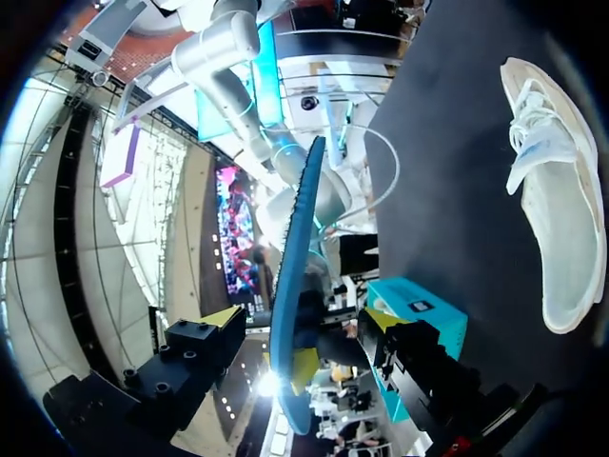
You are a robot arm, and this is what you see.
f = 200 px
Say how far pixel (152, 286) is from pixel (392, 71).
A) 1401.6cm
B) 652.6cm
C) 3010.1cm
B
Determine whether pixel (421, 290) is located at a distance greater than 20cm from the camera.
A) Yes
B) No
A
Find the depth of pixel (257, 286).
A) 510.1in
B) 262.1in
B
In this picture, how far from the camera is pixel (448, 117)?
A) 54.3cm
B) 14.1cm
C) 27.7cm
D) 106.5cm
C
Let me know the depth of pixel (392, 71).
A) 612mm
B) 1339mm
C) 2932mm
B
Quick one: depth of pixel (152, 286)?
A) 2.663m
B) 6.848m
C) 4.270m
C
